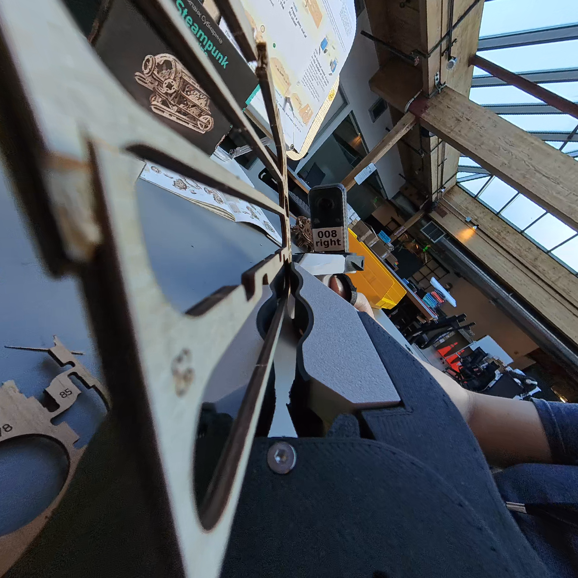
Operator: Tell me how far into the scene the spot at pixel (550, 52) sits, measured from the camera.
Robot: 383.3 centimeters
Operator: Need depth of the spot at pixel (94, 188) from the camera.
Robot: 3.5 centimeters
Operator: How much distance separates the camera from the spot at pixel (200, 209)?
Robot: 32.3 centimeters
